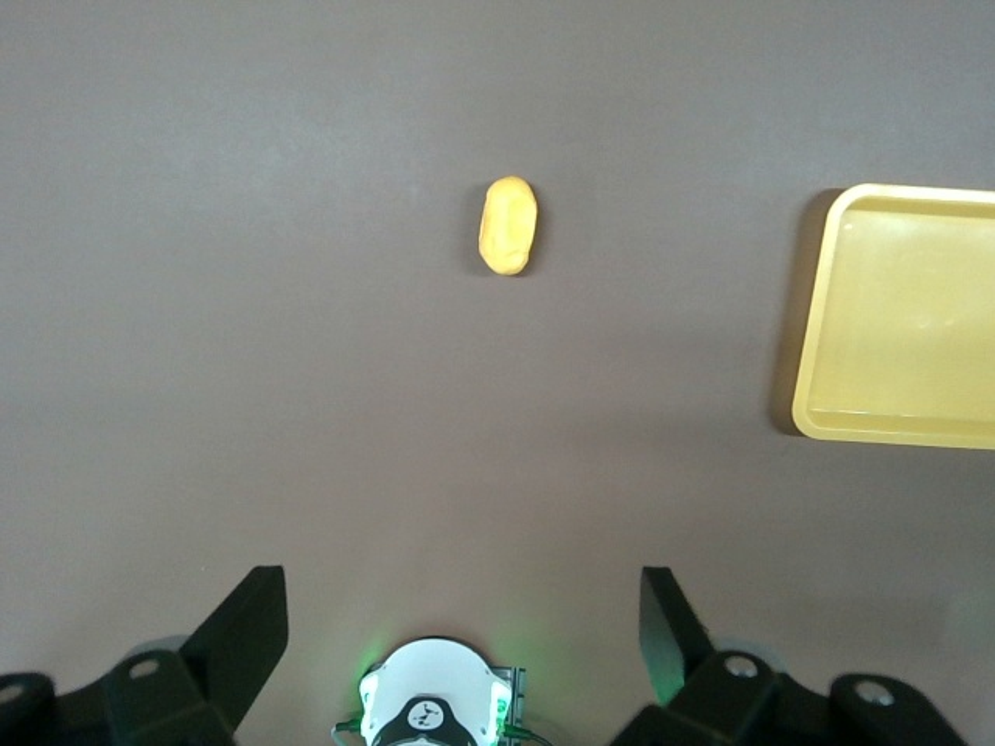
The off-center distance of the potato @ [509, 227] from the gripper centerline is 1.6 centimetres right.
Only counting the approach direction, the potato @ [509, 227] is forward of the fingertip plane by 41.3 centimetres.
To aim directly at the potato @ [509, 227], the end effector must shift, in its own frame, up.
